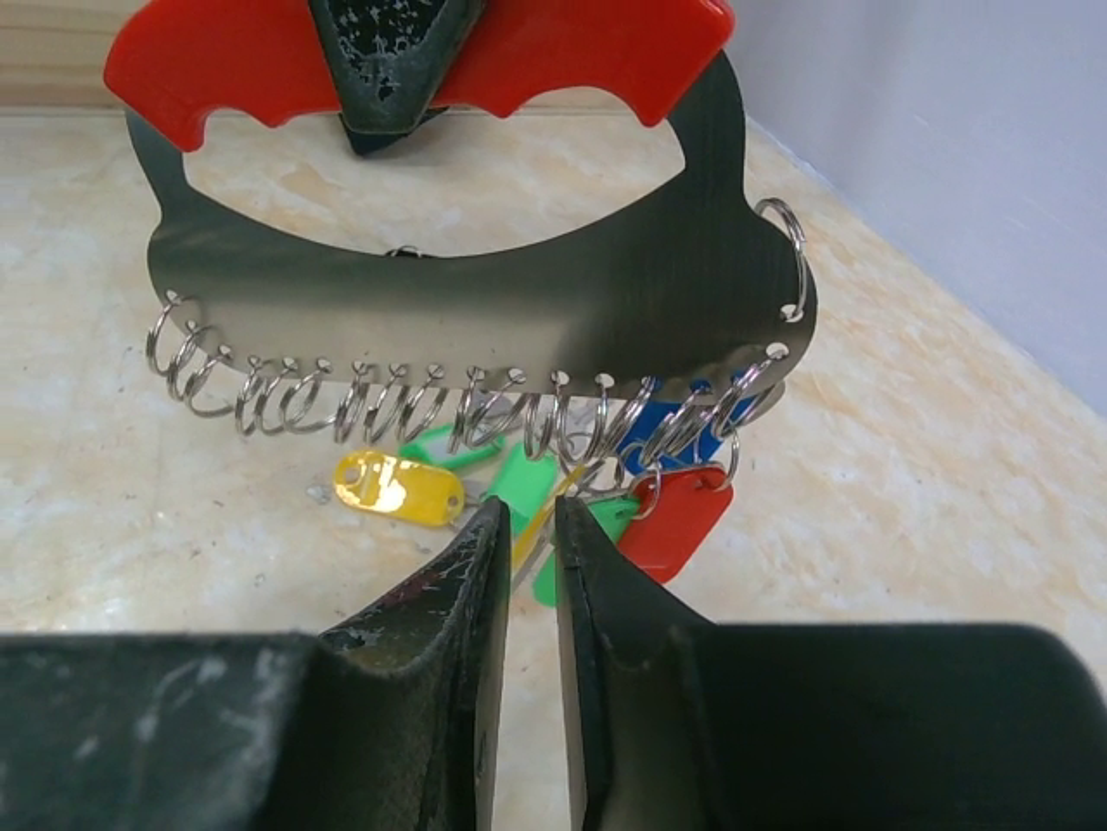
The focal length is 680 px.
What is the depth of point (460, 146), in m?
0.450
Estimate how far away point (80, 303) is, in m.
0.270
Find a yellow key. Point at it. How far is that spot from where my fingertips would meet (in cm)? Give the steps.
Where the fingertips would meet: pixel (536, 513), depth ≈ 14.9 cm
Yellow key: pixel (377, 483), depth ≈ 25.1 cm
Forward = object depth - fingertip depth = 25.1 - 14.9 = 10.2 cm
Right of the fingertips ≈ -6.1 cm
Down from the fingertips ≈ 0.3 cm
Total distance = sqrt(forward^2 + right^2 + down^2) = sqrt(10.2^2 + (-6.1)^2 + 0.3^2) = 11.9 cm
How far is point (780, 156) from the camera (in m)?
0.634
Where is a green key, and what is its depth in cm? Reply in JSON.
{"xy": [616, 511], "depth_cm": 16.1}
